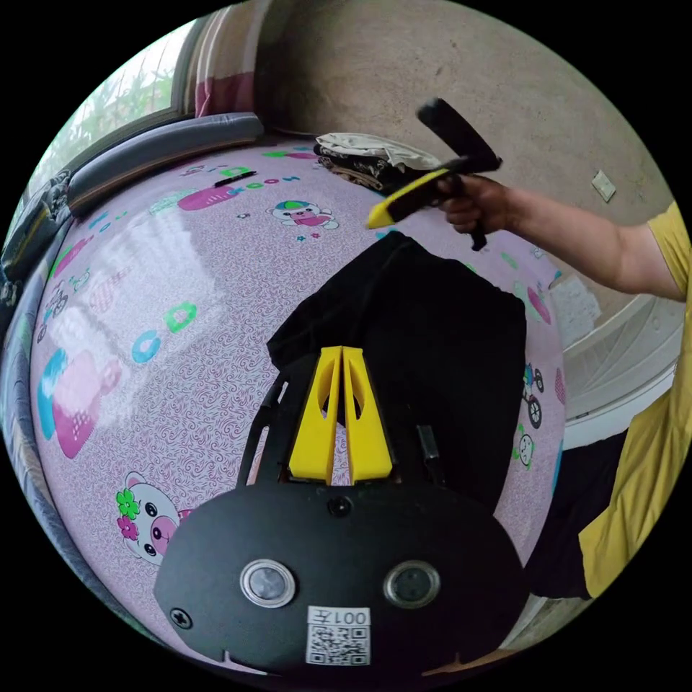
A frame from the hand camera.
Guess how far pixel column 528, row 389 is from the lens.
11 in
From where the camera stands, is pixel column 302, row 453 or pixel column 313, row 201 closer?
pixel column 302, row 453
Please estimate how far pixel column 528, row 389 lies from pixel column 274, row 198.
26 in
